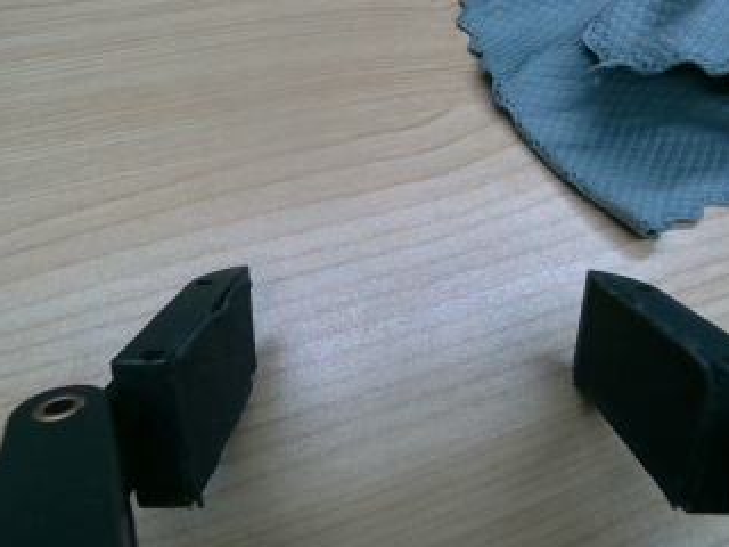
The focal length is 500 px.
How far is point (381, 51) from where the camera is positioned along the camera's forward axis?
0.157m

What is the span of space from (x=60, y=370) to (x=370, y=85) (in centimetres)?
11.1

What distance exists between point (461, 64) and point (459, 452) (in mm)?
116

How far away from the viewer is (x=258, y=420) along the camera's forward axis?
99mm

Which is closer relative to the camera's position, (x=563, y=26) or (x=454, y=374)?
(x=454, y=374)

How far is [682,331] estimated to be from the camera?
67 millimetres

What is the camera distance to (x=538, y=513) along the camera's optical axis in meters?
0.091

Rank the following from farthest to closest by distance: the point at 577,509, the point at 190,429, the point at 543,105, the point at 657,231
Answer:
the point at 543,105, the point at 657,231, the point at 577,509, the point at 190,429

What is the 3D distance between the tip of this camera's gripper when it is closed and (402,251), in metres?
0.014

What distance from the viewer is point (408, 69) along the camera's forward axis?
15.3 centimetres

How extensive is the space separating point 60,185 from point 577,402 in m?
0.137

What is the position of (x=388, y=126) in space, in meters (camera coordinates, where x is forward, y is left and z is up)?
(0.140, -0.007, 0.042)

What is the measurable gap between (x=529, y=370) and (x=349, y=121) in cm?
8.3

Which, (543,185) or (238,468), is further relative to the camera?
(543,185)

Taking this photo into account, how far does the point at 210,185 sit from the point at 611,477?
11.3cm

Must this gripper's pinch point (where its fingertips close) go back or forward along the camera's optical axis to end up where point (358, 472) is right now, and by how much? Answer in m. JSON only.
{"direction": "back", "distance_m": 0.019}

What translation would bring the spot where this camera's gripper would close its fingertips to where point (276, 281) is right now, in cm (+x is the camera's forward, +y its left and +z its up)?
(0.2, 3.1, 0.6)

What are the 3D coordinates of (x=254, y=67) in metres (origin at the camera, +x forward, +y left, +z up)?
(0.153, 0.034, 0.064)

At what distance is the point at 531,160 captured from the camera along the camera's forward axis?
134 mm

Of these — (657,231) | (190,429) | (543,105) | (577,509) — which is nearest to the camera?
(190,429)

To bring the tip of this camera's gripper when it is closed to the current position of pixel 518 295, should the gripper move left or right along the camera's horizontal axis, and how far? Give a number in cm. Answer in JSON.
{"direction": "right", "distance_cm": 2.5}

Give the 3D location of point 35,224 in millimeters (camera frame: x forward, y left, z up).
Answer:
(124, 83, 12)

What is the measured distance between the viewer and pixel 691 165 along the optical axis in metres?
0.132

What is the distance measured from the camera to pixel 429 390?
0.336 ft

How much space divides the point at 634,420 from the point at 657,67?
85 mm

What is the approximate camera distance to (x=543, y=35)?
15.7cm

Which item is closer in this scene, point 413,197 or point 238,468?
point 238,468
